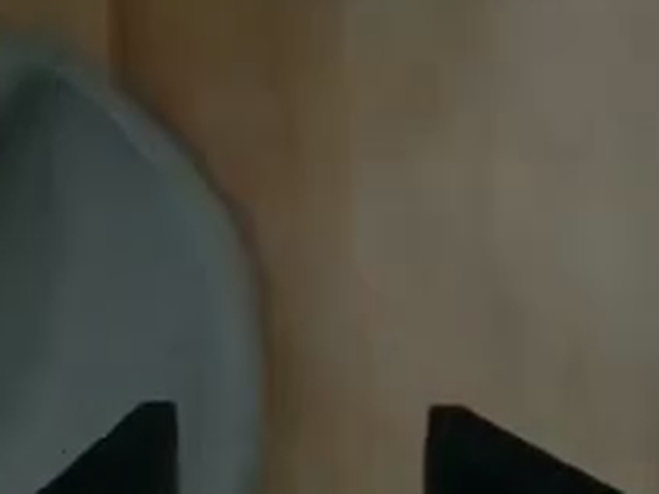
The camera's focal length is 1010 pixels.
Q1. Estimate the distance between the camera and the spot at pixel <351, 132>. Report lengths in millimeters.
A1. 196

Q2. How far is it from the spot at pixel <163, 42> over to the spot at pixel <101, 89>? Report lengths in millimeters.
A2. 22

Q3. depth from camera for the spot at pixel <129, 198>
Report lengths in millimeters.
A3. 190

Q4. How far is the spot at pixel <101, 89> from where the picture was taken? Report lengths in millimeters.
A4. 188

